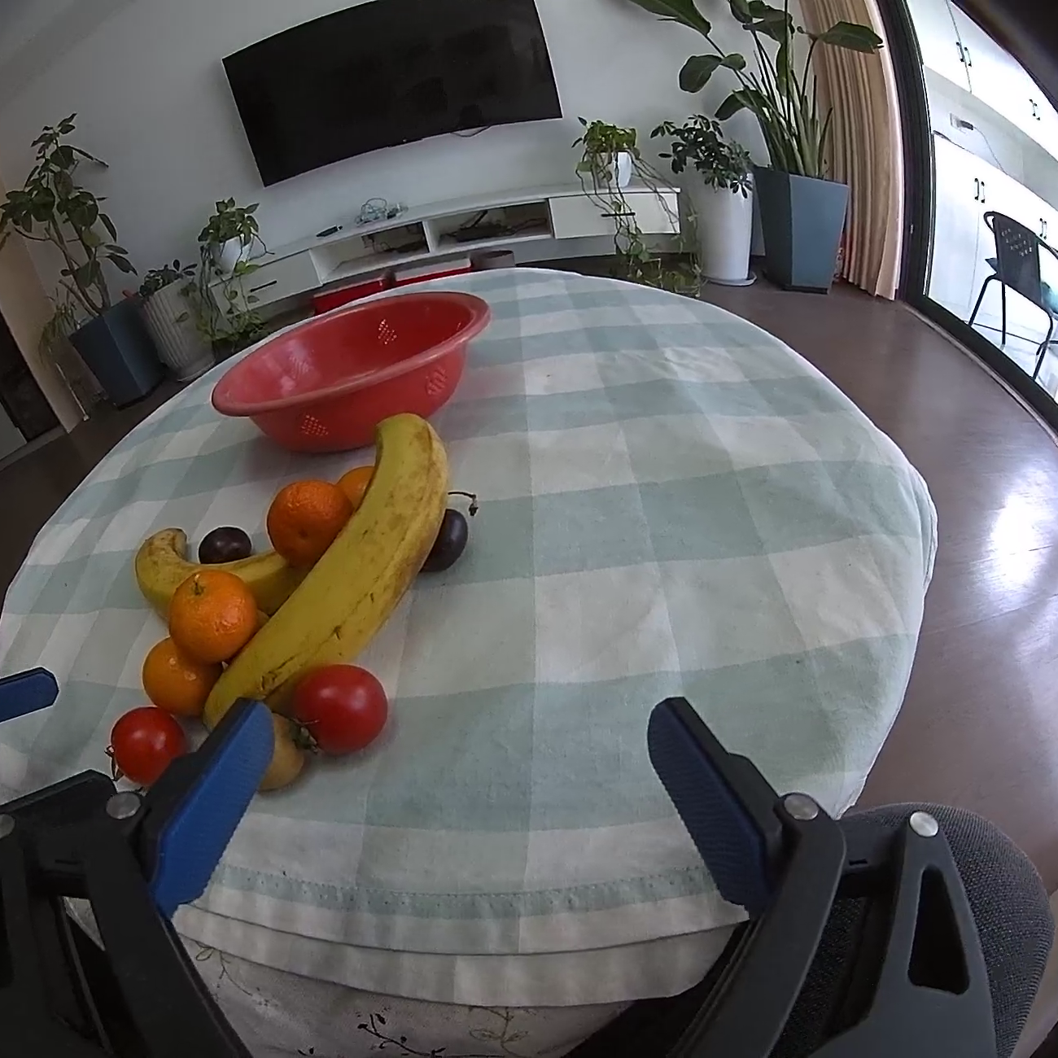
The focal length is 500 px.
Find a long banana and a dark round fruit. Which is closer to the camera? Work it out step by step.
Long banana: at (350, 592), depth ~ 17.5 cm
Dark round fruit: at (454, 531), depth ~ 21.6 cm
Compare the depths: 17.5 < 21.6
Closer to the camera: long banana
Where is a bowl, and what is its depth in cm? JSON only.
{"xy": [373, 339], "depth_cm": 38.0}
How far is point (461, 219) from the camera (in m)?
1.788
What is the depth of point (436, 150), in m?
1.613
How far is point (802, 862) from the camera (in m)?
0.049
